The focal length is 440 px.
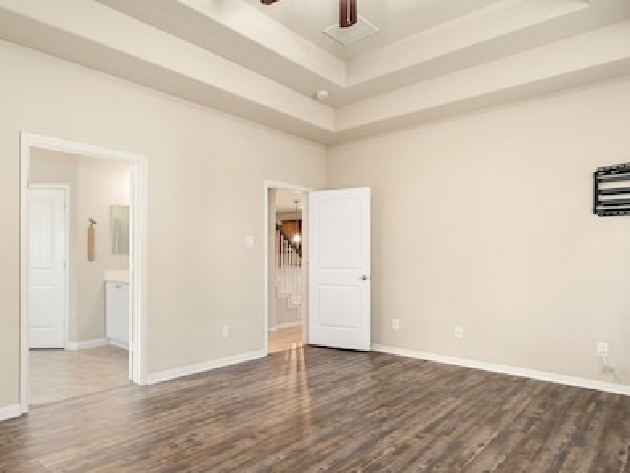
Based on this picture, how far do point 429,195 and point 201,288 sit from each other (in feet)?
9.44

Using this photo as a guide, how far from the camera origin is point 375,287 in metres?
5.79

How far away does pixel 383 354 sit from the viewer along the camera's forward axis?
5.48 meters

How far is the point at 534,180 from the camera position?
15.6ft

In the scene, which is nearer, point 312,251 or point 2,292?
point 2,292

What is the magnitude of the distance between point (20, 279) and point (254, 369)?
2.48 meters

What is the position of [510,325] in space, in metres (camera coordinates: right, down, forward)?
(1.99, 0.95, 4.82)

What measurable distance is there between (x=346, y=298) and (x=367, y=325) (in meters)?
0.43

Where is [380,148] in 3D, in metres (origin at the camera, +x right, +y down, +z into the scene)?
(0.79, -1.10, 5.83)

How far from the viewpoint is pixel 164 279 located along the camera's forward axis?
4148mm

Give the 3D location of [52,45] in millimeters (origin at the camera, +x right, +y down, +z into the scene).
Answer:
(-1997, -1441, 3155)

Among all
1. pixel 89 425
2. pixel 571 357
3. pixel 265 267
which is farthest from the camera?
pixel 265 267

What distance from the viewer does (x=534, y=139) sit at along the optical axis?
15.7ft

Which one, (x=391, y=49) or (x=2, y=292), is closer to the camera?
(x=2, y=292)

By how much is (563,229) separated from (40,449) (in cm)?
479

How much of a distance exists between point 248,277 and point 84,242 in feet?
8.24

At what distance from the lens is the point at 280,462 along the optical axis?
250 cm

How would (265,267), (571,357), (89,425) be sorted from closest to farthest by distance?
(89,425)
(571,357)
(265,267)

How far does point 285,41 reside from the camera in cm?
415

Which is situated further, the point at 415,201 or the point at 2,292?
the point at 415,201

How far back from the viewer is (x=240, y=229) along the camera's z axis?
16.3ft

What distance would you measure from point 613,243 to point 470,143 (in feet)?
5.48

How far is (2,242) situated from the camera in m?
2.98
